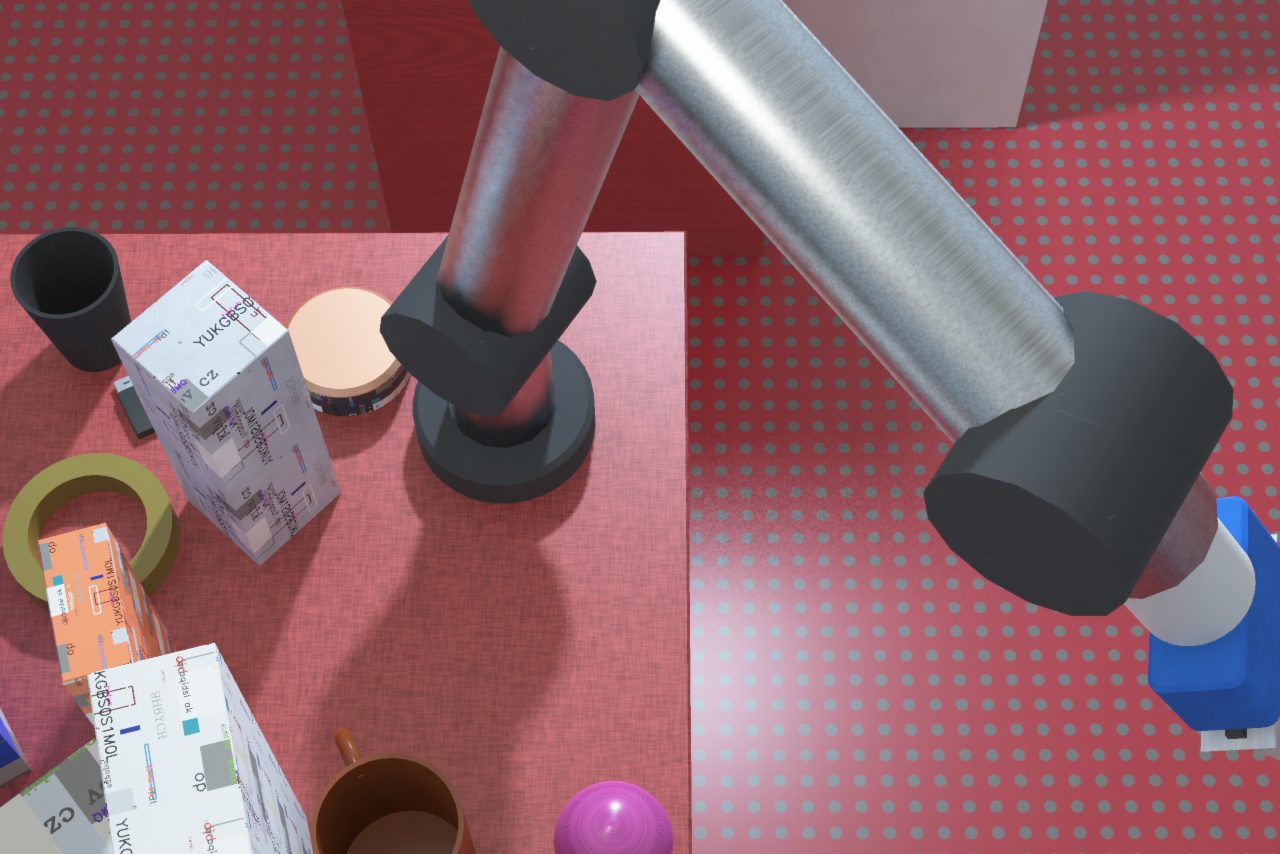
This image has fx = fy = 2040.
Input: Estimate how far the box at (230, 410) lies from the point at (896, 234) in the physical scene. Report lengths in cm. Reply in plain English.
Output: The point at (896, 234) and the box at (230, 410) are 49 centimetres apart.
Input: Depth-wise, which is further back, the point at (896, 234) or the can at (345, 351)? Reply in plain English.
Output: Between the can at (345, 351) and the point at (896, 234), the one that lies farther from the camera is the can at (345, 351).
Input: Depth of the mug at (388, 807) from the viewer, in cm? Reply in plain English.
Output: The distance between the lens and the mug at (388, 807) is 122 centimetres.
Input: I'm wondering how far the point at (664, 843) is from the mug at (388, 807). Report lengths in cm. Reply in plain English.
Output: As the crow flies, the mug at (388, 807) to the point at (664, 843) is 17 centimetres.
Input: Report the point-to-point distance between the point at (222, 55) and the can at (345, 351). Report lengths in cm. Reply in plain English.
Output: Going straight from the point at (222, 55) to the can at (345, 351) covers 137 centimetres.
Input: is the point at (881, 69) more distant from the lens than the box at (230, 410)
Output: Yes.
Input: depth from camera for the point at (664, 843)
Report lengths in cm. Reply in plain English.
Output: From the viewpoint of this photo, the point at (664, 843) is 117 centimetres away.
